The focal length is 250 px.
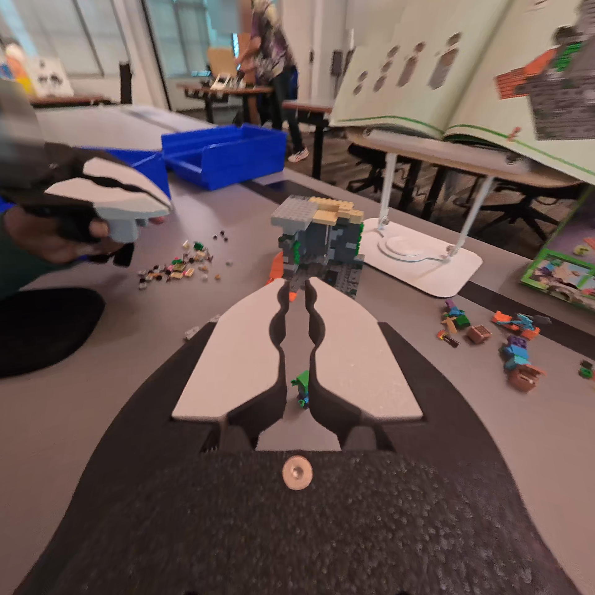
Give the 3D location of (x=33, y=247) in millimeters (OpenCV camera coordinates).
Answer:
(-276, -53, 261)

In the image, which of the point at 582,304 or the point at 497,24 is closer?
the point at 497,24

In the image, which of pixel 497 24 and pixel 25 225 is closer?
pixel 25 225

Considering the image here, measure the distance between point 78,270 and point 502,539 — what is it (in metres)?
0.524

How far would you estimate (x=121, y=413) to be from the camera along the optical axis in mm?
64

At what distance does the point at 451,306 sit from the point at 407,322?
0.062m

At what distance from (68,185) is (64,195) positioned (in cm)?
1.4

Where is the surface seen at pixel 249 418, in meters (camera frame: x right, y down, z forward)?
(-0.013, 0.032, 0.067)

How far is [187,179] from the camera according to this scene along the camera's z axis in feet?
2.294

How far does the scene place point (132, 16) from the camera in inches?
191.24

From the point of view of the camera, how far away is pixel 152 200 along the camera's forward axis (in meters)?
0.226

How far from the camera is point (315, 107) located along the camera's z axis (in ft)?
6.116

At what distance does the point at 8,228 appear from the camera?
24.9 cm

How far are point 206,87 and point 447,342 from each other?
3.699m

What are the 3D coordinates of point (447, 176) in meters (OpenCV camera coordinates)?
(1.159, -0.933, 1.930)

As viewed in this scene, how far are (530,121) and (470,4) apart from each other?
0.514ft

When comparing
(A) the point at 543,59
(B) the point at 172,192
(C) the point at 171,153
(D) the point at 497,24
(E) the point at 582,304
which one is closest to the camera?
(A) the point at 543,59

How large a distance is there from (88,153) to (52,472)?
11.14 inches

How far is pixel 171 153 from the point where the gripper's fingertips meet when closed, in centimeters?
78.3

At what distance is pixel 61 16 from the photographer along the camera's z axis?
447.3 centimetres

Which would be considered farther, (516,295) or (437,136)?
(516,295)

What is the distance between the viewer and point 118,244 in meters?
0.288

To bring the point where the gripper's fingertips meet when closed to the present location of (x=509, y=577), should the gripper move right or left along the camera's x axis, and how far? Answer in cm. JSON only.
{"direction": "right", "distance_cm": 3.2}

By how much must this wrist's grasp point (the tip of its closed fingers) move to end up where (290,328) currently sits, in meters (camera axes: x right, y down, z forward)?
(-0.008, 0.047, 0.165)

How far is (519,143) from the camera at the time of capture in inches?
9.64

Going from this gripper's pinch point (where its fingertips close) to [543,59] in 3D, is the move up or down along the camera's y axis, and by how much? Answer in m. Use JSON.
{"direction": "up", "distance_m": 0.213}

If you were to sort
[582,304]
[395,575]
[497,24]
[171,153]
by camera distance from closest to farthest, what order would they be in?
[395,575], [497,24], [582,304], [171,153]
